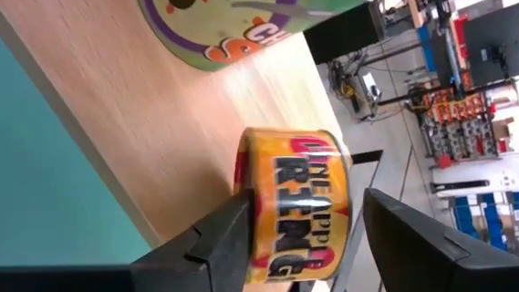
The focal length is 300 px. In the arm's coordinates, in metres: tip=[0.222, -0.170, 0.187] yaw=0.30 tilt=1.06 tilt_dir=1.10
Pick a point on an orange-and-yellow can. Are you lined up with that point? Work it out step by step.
Orange-and-yellow can: pixel (295, 206)
Spot straight below the gripper: (317, 206)
Offset right in the picture ≈ -0.012 m
Offset up in the picture ≈ -0.002 m
Picture right, in the arm's axes = (cos(yaw), sin(yaw)) = (cos(0.30), sin(0.30)) = (0.955, 0.296)
Picture up, in the arm's axes = (-sin(yaw), cos(yaw)) = (-0.296, 0.955)
Move = offset right × picture right + offset up × picture up = -0.012 × (0.955, 0.296) + (-0.002) × (-0.296, 0.955) = (-0.011, -0.005) m
Goal = tip + move = (0.222, -0.170) + (-0.011, -0.005) = (0.211, -0.175) m
Distance to move = √((-0.011)² + (-0.005)²) = 0.012 m
Lined up (within 0.02 m)? 0.012 < 0.02, so yes
